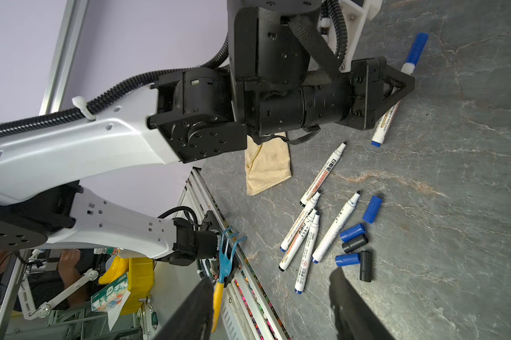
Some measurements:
Which way should I slide the crop box to centre the black cap seen at (366, 256), left or right?

right

If the camera had to face away from the blue pen cap seen at (353, 232), which way would it rotate, right or left?

left

